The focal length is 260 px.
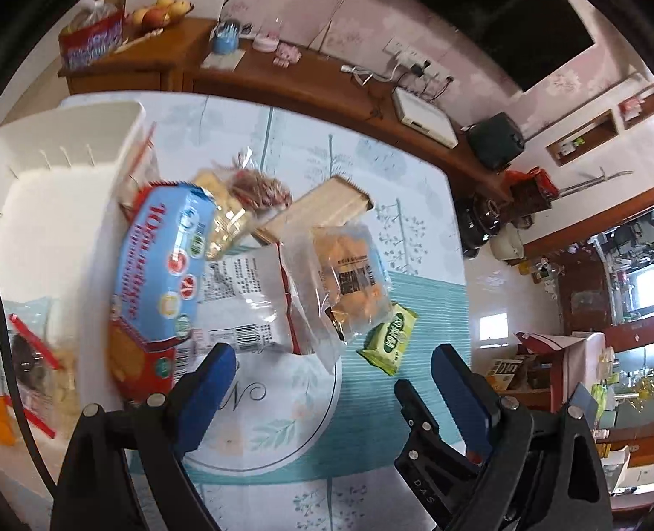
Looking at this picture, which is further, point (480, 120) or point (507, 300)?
point (507, 300)

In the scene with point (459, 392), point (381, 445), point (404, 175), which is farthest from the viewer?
point (404, 175)

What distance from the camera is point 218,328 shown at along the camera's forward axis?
0.577 feet

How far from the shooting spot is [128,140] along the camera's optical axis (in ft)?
0.44

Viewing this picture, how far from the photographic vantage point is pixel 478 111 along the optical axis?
1.12 m

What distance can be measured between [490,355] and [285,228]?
5.402 ft

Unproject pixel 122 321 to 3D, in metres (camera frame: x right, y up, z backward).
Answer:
(-0.142, -0.037, -0.137)

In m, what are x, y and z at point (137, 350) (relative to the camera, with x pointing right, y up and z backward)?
(-0.126, -0.055, -0.134)

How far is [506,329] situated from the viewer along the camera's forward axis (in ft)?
4.90

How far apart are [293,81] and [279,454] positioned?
39.94 inches

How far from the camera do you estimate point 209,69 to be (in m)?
0.65

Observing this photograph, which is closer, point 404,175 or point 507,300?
point 404,175

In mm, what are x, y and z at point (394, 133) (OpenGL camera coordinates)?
(269, 532, -936)

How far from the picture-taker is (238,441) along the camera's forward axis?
0.18 metres

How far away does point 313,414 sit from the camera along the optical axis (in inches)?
8.66

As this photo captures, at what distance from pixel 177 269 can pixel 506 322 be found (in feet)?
6.49

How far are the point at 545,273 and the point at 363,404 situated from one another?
246.8 cm

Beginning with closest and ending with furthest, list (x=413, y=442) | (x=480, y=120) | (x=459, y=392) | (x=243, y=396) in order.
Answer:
(x=459, y=392), (x=413, y=442), (x=243, y=396), (x=480, y=120)

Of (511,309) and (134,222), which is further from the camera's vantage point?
(511,309)

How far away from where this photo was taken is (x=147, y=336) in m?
0.14

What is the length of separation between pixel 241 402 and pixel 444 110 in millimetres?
1558

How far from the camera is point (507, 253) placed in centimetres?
153.5

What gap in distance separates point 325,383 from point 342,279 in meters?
0.11
